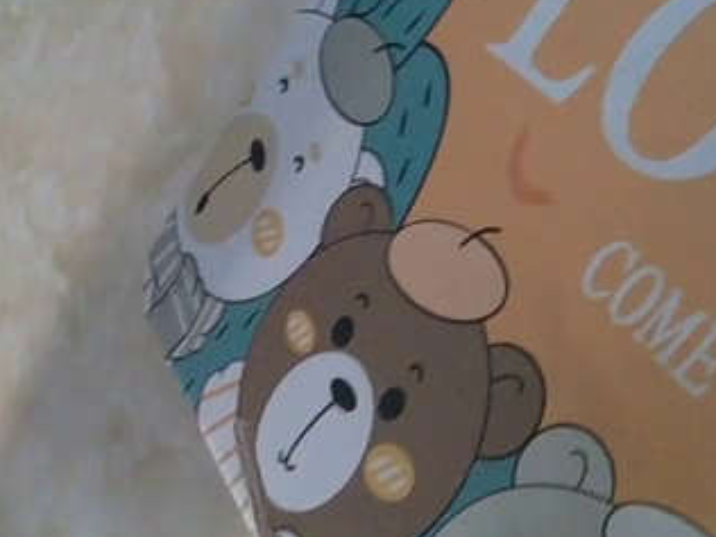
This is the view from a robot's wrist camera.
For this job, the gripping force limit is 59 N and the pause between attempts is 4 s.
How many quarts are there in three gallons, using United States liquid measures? Twelve quarts.
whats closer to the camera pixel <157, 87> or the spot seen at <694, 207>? spot seen at <694, 207>
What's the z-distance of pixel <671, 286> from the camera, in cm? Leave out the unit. 10.4
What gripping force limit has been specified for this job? The specified gripping force limit is 59 N.
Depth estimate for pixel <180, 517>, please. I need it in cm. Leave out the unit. 27.1
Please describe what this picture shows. The picture shows a tilted printed item with cartoon bears wearing berets, teal areas and partial white lettering on an orange background, set against a pale, mottled surface.
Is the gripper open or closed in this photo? No gripper is visible in the photo, so its state cannot be determined.
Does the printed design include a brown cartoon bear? Yes, it does.
